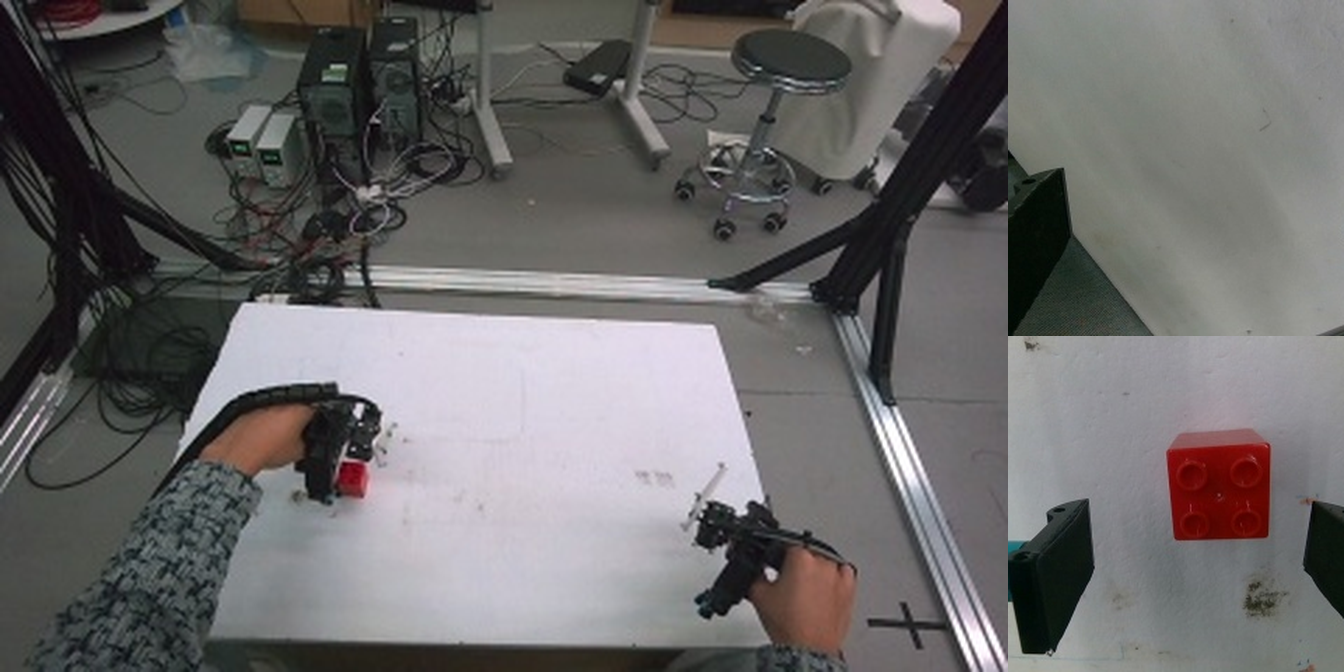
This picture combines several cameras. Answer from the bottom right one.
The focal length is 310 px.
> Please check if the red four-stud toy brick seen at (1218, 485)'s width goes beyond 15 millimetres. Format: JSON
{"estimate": true}
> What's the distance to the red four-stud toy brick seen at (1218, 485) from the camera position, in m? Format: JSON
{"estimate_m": 0.106}
